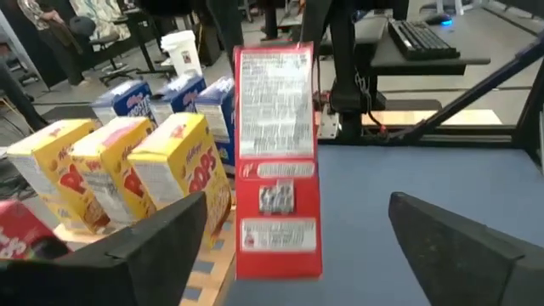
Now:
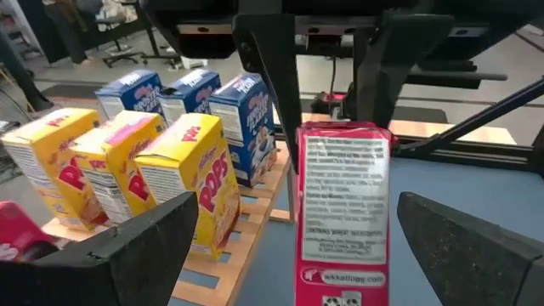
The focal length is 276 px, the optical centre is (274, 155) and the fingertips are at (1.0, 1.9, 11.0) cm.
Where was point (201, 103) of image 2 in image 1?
[188, 105]
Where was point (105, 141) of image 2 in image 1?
[99, 143]
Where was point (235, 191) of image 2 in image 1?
[224, 184]
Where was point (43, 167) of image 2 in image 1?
[45, 174]
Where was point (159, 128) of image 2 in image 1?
[149, 131]
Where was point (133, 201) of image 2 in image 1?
[130, 198]
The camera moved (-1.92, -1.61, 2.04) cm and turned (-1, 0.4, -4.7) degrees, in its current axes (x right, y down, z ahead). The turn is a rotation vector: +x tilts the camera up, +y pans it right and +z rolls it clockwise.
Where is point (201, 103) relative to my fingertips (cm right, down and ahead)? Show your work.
Match in image 1: (188, 105)
Lens distortion: small
Corrected for the turn = (188, 105) rotated by (1, -0.4, 4.7) degrees = (190, 93)
Parallax in x = 190 - 201 = -11 px
Pixels from centre = 190 - 274 = -84 px
Depth = (focal length * move right - pixels from centre * move ahead) / parallax = (276 * (-1.92) - (-84) * 2.04) / (-11) = (-529.92 - (-171.36)) / (-11) = -358.56 / (-11) = 32.6 cm
Right of the camera = (x - centre x) * depth / focal length = (201 - 274) * 32.6 / 276 = -8.6 cm
Down from the camera = (y - centre y) * depth / focal length = (103 - 155) * 32.6 / 276 = -6.1 cm
From the fingertips = (right, down, depth) - fingertips = (-8.6, -6.1, 32.6) - (1.0, 1.9, 11.0) = (-9.6, -8.0, 21.6) cm
Would the fingertips close on that exact spot? no
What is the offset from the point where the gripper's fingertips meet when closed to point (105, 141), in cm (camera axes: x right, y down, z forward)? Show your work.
Match in image 1: (99, 143)
Lens distortion: small
Corrected for the turn = (99, 143) rotated by (1, -0.4, 4.7) degrees = (98, 124)
Parallax in y = 124 - 141 = -17 px
Pixels from centre = 124 - 155 = -31 px
Depth = (focal length * move down - pixels from centre * move ahead) / parallax = (276 * (-1.61) - (-31) * 2.04) / (-17) = (-444.36 - (-63.24)) / (-17) = -381.12 / (-17) = 22.4 cm
Right of the camera = (x - centre x) * depth / focal length = (105 - 274) * 22.4 / 276 = -13.7 cm
Down from the camera = (y - centre y) * depth / focal length = (141 - 155) * 22.4 / 276 = -1.1 cm
From the fingertips = (right, down, depth) - fingertips = (-13.7, -1.1, 22.4) - (1.0, 1.9, 11.0) = (-14.7, -3.0, 11.4) cm
Would the fingertips close on that exact spot? no
